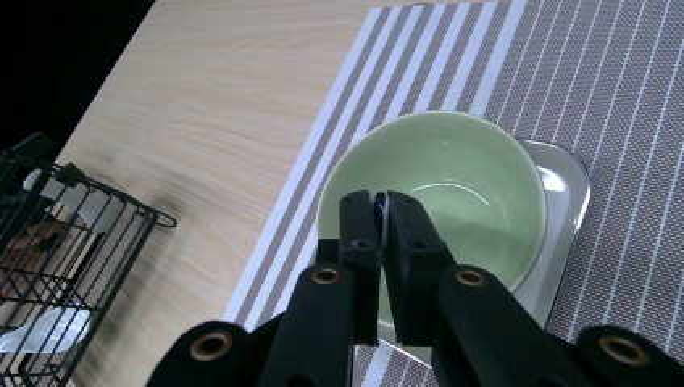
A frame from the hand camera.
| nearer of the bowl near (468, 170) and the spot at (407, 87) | the bowl near (468, 170) |
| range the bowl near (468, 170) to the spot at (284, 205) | 6.6 in |
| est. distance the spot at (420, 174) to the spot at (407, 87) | 4.3 in |
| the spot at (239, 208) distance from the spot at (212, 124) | 5.2 in |
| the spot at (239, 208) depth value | 13.6 in |
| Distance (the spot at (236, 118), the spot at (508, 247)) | 12.5 in |
